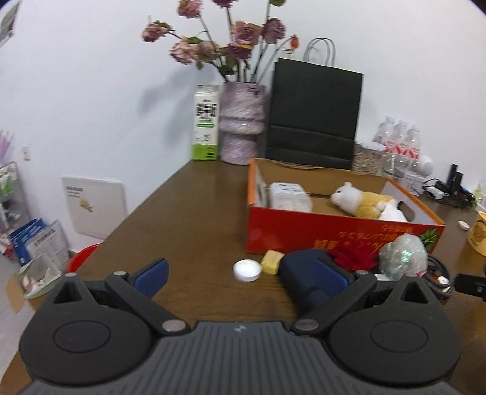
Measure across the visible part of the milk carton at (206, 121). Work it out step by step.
Physical size ≈ 7.0 cm
Edges: (194, 121), (218, 122)
Size in the image = sqrt((218 - 194)^2 + (122 - 121)^2) = 24 px
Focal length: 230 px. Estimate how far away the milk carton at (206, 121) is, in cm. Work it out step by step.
Distance = focal length * physical size / size in the image = 230 * 7.0 / 24 = 67.1 cm
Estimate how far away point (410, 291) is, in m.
0.073
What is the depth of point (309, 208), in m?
0.374
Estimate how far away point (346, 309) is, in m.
0.065
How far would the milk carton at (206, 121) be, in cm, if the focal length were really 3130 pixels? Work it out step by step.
Distance = focal length * physical size / size in the image = 3130 * 7.0 / 24 = 912.9 cm
